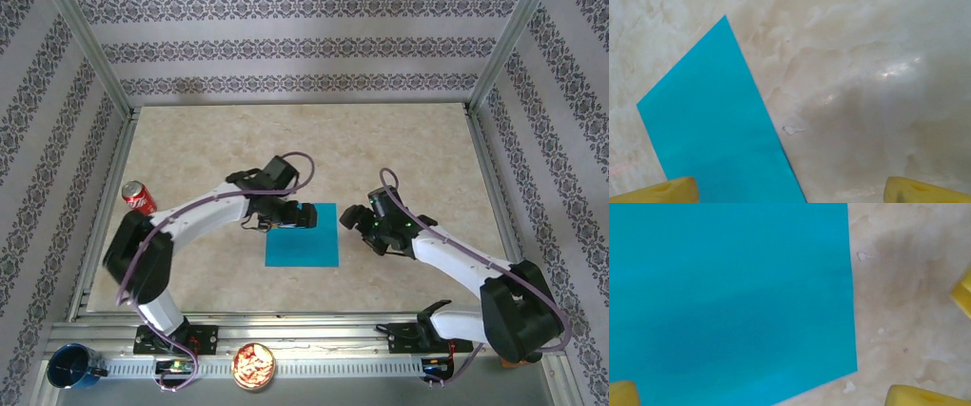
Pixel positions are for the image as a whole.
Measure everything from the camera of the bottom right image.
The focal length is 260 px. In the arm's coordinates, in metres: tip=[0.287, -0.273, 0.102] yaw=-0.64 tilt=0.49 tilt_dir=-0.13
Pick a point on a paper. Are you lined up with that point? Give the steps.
Paper: at (697, 271)
Going straight down, the gripper lands at: (705, 326)
Offset right in the picture ≈ -0.003 m
Offset up in the picture ≈ 0.036 m
Picture right, in the arm's axes = (cos(yaw), sin(yaw)) = (cos(-0.64), sin(-0.64)) = (0.802, -0.597)
Picture up, in the arm's axes = (-sin(yaw), cos(yaw)) = (0.597, 0.802)
Move = offset right · picture right + offset up · picture up = -0.003 · (0.802, -0.597) + 0.036 · (0.597, 0.802) = (0.019, 0.031) m
New position = tip + move = (0.287, -0.273) + (0.019, 0.031) = (0.306, -0.242) m
Length of the move = √(0.019² + 0.031²) = 0.036 m
Lined up (within 0.02 m)? 0.036 ≥ 0.02, so no
